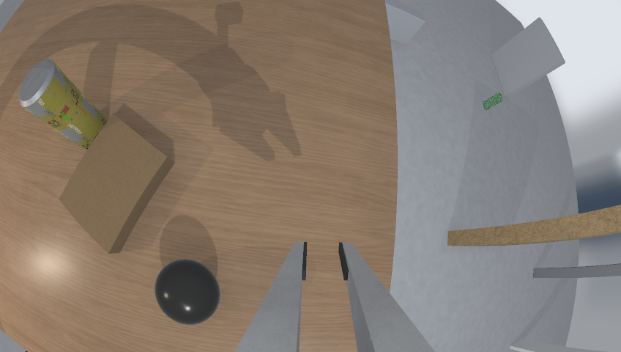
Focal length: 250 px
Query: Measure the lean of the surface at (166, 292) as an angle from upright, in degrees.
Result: 67
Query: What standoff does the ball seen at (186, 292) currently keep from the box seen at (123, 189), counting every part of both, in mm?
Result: 63
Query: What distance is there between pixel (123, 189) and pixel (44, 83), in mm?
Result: 141
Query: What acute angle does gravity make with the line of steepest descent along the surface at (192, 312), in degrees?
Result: 60
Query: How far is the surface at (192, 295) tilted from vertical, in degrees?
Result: 67
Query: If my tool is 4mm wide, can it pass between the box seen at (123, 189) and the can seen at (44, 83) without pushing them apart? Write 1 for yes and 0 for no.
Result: 1
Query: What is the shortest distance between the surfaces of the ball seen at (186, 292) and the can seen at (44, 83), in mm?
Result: 182
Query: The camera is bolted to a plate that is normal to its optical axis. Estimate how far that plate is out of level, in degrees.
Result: 19
